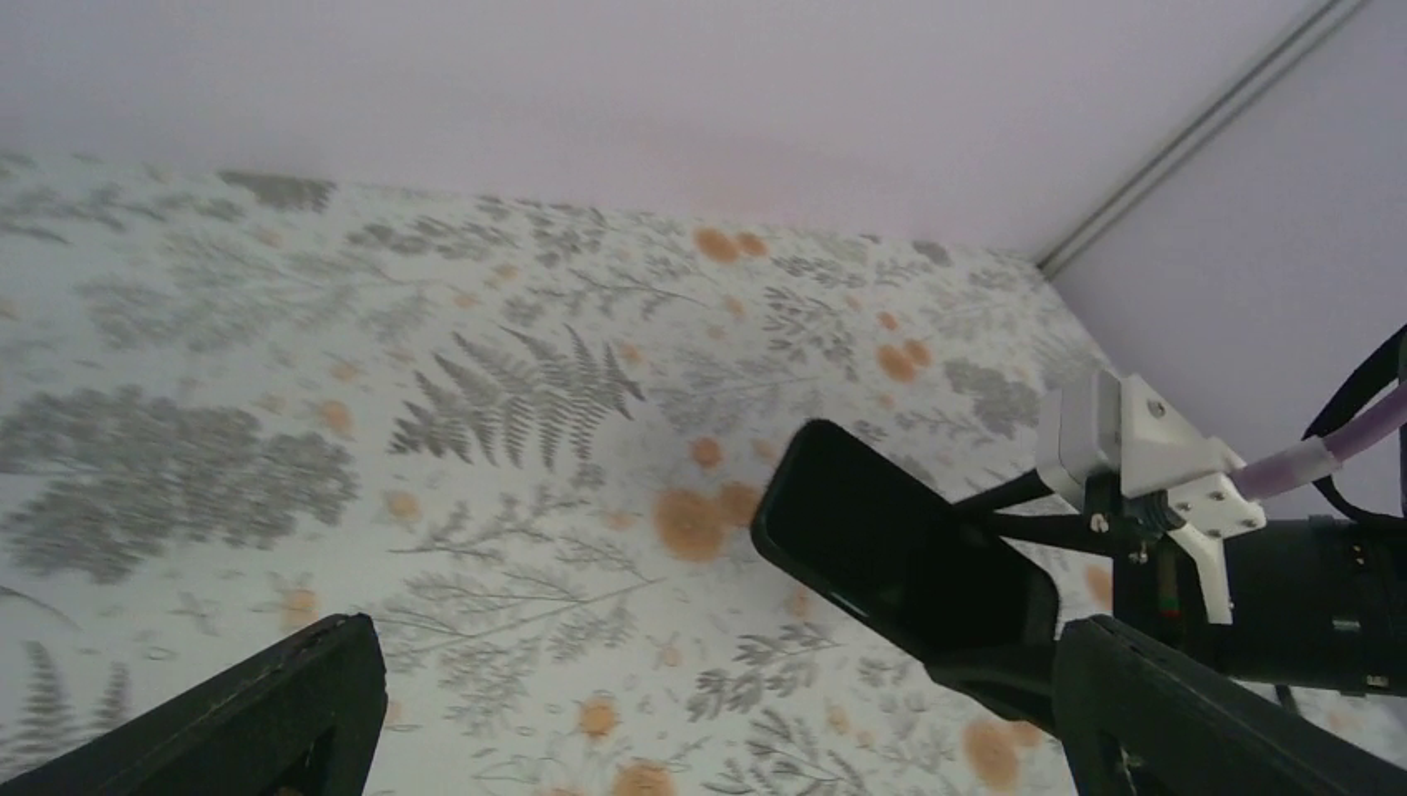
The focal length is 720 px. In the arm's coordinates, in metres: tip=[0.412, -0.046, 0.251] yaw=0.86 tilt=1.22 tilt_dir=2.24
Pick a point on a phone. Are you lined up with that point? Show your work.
Phone: at (856, 529)
Spot straight below the gripper: below the picture
Offset right in the picture ≈ 0.131 m
Offset up in the picture ≈ 0.126 m
Picture right, in the arm's axes = (cos(yaw), sin(yaw)) = (cos(0.86), sin(0.86)) = (0.652, 0.758)
Picture up, in the arm's axes = (-sin(yaw), cos(yaw)) = (-0.758, 0.652)
Move = offset right * picture right + offset up * picture up = 0.131 * (0.652, 0.758) + 0.126 * (-0.758, 0.652) = (-0.010, 0.181) m
New position = tip + move = (0.412, -0.046) + (-0.010, 0.181) = (0.402, 0.135) m
Length of the move = sqrt((-0.010)^2 + 0.181^2) = 0.181 m
Lined up (within 0.02 m)? 0.181 >= 0.02, so no
